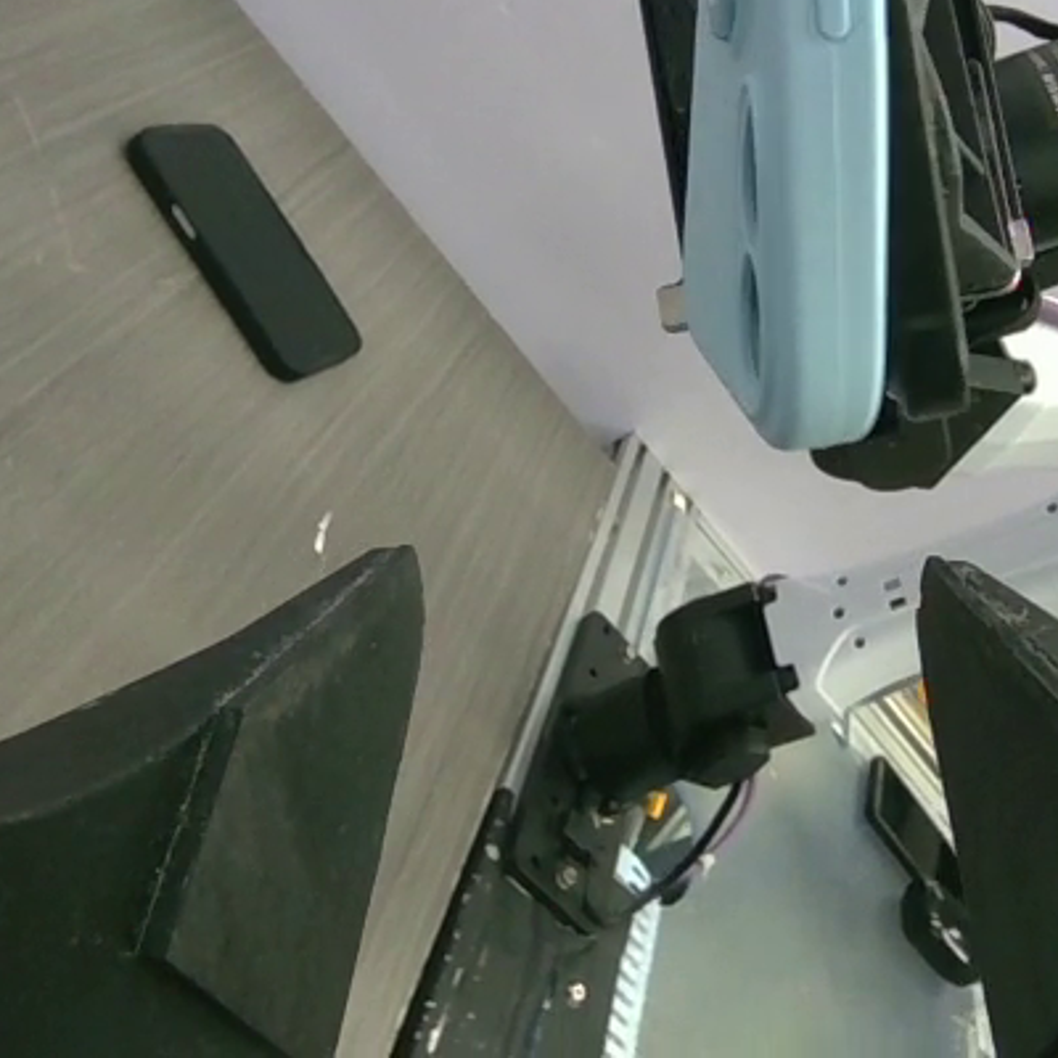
Is the phone or the blue case located at 789,40 the nearer one?
The blue case
